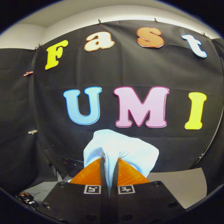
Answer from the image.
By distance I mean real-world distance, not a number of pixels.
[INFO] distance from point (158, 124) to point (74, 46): 101 centimeters
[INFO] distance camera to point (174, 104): 59 centimeters
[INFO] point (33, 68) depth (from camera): 84 centimeters
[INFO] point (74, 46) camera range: 67 centimeters
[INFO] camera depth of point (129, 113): 68 centimeters
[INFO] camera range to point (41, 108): 88 centimeters
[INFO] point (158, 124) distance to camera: 64 centimeters
